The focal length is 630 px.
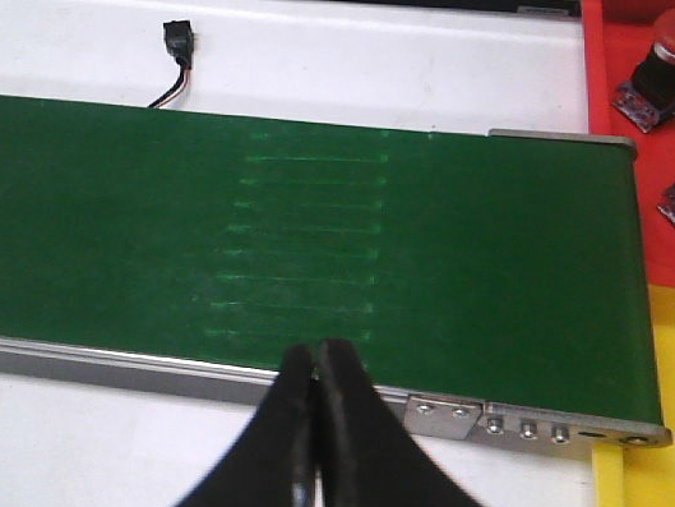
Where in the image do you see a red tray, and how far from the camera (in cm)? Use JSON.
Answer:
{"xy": [605, 45], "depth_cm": 46.4}

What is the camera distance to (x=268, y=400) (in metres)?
0.09

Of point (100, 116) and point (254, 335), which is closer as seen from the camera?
point (254, 335)

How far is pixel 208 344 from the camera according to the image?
0.30 meters

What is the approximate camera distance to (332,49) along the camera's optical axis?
1.562ft

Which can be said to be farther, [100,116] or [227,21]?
[227,21]

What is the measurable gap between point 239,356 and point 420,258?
0.334 ft

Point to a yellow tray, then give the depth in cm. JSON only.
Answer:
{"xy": [662, 491], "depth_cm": 33.2}

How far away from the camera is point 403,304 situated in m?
0.31

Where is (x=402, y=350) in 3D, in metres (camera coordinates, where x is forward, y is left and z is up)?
(0.299, -0.030, -0.045)

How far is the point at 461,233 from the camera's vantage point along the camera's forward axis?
32.6 cm

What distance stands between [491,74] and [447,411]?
26.8 cm

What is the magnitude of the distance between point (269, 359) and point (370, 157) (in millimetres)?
124

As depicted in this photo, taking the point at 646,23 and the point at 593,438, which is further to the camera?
the point at 646,23

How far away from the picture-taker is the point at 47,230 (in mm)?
332

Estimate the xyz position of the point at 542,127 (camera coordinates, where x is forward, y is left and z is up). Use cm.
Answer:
(43.6, -14.1, 8.7)

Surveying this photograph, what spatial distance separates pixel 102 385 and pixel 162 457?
55 mm

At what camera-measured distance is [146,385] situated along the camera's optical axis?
0.34m

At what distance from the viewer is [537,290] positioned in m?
0.31
